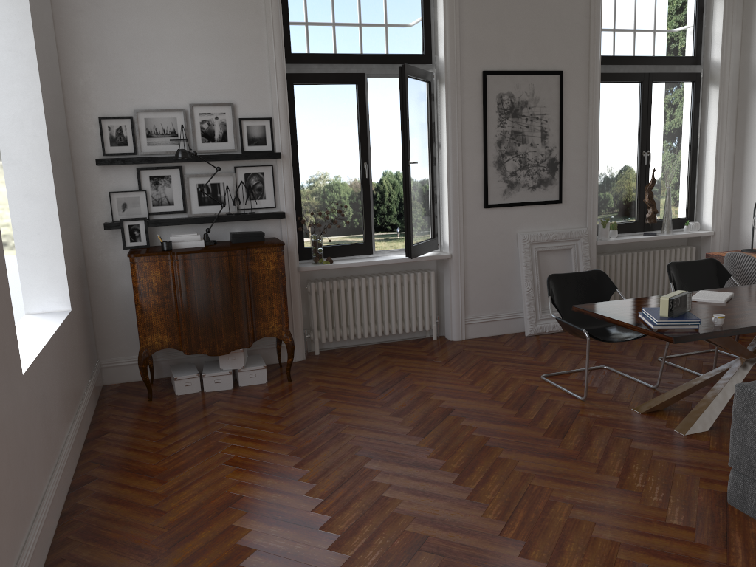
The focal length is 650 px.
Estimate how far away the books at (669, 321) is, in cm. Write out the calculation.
Endpoints: (638, 314), (700, 322)
Actual span ≈ 38.7 cm
Span in pixels = sqrt((700 - 638)^2 + (322 - 314)^2) = 63 px
Distance from the camera = focal length * actual span / span in pixels = 650 * 38.7 / 63 = 399.3 cm
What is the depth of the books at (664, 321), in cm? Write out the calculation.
Endpoints: (640, 318), (699, 318)
Actual span ≈ 37.1 cm
Span in pixels = 699 - 640 = 59 px
Distance from the camera = focal length * actual span / span in pixels = 650 * 37.1 / 59 = 408.7 cm
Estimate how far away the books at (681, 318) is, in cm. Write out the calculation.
Endpoints: (641, 314), (697, 317)
Actual span ≈ 34.8 cm
Span in pixels = sqrt((697 - 641)^2 + (317 - 314)^2) = 56 px
Distance from the camera = focal length * actual span / span in pixels = 650 * 34.8 / 56 = 403.9 cm
